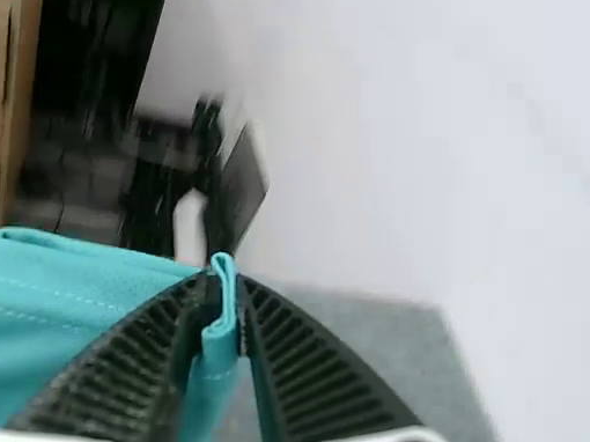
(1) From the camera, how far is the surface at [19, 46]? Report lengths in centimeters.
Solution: 101.6
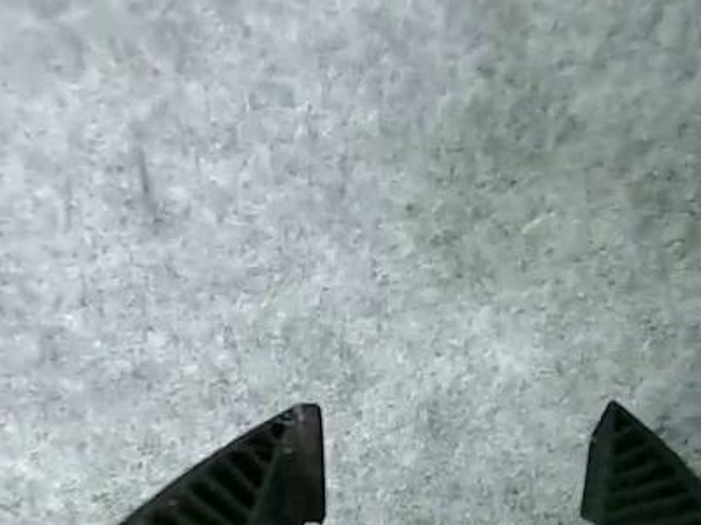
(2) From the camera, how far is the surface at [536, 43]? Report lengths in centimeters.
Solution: 15.2
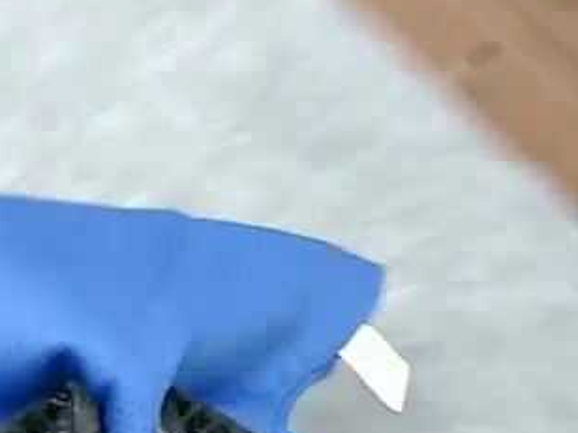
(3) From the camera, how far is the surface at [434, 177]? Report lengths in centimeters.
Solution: 41.1
